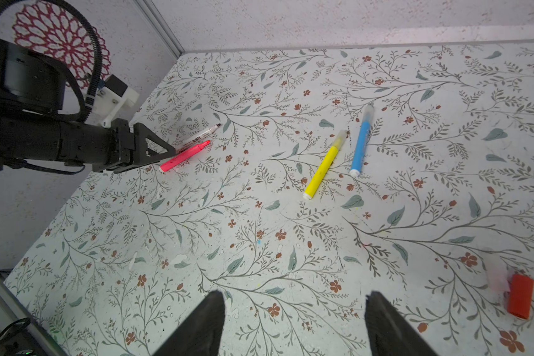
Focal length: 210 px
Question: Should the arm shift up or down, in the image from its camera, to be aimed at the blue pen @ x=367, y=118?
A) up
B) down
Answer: A) up

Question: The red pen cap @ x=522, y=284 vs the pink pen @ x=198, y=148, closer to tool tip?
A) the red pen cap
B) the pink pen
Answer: A) the red pen cap

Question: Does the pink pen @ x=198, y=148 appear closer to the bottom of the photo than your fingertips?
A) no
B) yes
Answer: A) no

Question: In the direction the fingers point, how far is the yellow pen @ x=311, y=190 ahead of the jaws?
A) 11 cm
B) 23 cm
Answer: B) 23 cm

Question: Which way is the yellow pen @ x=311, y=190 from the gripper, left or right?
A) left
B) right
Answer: B) right

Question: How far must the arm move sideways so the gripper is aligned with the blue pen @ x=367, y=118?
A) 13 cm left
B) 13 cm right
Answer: B) 13 cm right

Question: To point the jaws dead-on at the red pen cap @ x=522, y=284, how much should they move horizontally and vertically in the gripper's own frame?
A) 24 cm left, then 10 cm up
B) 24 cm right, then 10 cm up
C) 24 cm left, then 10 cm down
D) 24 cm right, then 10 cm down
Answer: D) 24 cm right, then 10 cm down

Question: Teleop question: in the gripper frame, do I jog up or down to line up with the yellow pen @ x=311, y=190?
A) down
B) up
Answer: A) down

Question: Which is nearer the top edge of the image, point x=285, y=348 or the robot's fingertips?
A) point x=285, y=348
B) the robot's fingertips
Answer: B) the robot's fingertips

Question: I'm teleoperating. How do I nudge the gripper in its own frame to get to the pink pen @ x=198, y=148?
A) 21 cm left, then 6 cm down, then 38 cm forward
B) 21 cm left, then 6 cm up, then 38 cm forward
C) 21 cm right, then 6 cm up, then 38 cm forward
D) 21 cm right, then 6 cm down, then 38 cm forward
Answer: A) 21 cm left, then 6 cm down, then 38 cm forward

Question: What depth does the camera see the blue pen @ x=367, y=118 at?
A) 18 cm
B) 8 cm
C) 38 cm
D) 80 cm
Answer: C) 38 cm

